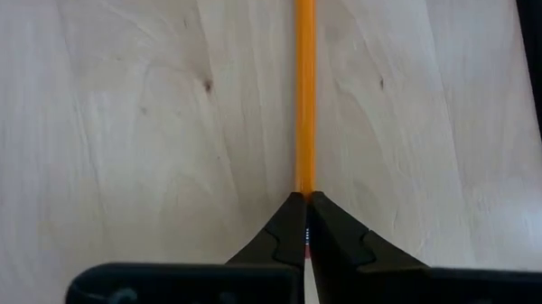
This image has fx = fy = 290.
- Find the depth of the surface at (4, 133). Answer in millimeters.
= 86
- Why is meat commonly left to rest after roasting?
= Resting allows the juices to redistribute, so that the meat remains moist when it is carved.
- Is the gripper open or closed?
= Closed, or nearly so
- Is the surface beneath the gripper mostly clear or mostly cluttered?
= Mostly clear
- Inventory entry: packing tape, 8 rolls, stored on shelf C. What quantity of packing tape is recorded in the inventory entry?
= 8 rolls
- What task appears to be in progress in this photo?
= The gripper appears to be picking up or placing a thin stick-like object on a wooden surface.
